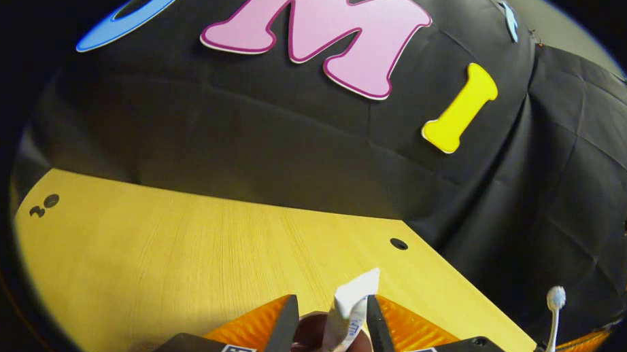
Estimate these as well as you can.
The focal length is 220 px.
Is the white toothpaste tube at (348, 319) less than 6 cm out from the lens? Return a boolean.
false
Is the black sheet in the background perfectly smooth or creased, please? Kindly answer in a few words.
It is creased.
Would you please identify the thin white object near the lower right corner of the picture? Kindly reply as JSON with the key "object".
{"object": "toothbrush"}
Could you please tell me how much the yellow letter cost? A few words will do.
Can't tell from the photo.
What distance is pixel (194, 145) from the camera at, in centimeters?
37.3 cm
